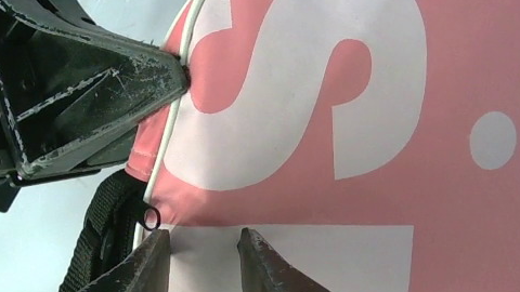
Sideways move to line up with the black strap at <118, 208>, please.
3.3 centimeters to the left to line up with the black strap at <118, 208>.
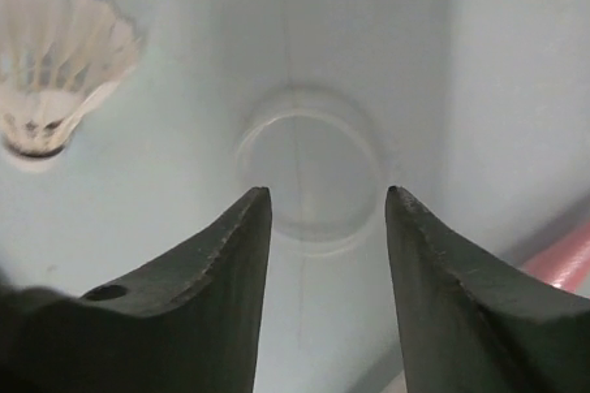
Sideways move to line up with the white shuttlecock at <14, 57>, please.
11.3 centimeters to the left to line up with the white shuttlecock at <14, 57>.
